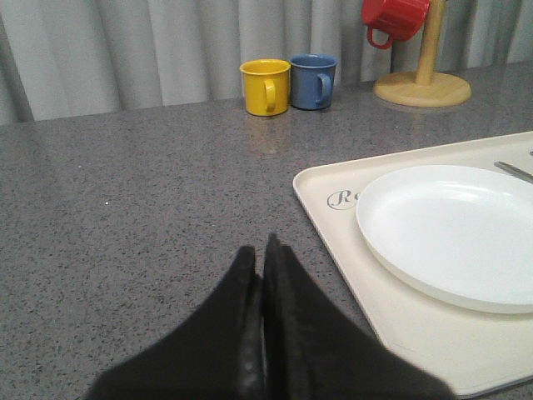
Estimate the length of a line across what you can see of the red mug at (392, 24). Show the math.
True size ≈ 7.6 cm
Endpoints: (366, 24), (421, 24)
Size in pixels = 421 - 366 = 55 px
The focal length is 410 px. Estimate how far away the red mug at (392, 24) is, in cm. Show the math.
Distance = focal length · true size / size in pixels = 410 · 7.6 / 55 = 56.7 cm
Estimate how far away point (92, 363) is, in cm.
26.5
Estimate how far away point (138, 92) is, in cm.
66.9
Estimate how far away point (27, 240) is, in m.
0.380
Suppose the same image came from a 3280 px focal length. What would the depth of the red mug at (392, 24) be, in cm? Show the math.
Distance = focal length · true size / size in pixels = 3280 · 7.6 / 55 = 453.2 cm
